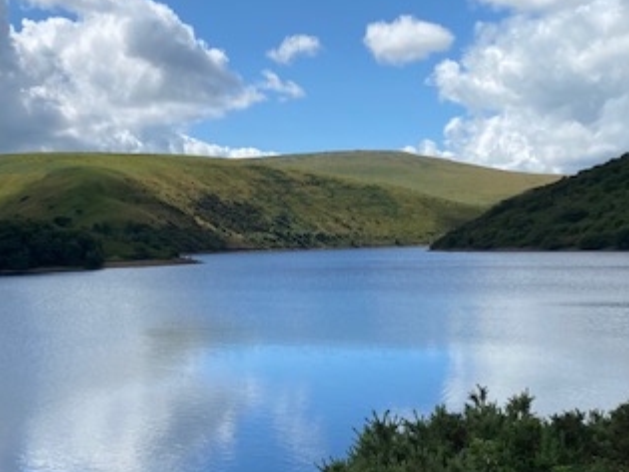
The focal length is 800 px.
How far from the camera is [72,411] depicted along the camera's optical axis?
118 ft

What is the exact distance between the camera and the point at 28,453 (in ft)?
94.9

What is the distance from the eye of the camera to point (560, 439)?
44.1 feet

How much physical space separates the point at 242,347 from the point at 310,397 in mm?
18209

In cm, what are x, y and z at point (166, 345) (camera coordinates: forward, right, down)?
(5814, -1105, 819)

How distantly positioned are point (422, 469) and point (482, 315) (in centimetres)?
6304

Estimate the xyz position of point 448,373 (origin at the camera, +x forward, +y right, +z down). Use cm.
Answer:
(4437, 719, 757)

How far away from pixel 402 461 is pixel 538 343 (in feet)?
145

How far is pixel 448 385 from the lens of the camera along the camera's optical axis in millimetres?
40833

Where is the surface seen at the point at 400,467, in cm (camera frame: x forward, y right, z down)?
(1121, 118, 325)

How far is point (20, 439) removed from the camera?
101 ft

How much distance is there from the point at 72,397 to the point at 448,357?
23.1m

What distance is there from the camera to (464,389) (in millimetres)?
39388

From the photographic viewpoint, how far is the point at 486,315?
239 feet

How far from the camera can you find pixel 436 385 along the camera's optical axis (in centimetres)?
4098

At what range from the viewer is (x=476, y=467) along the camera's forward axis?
451 inches
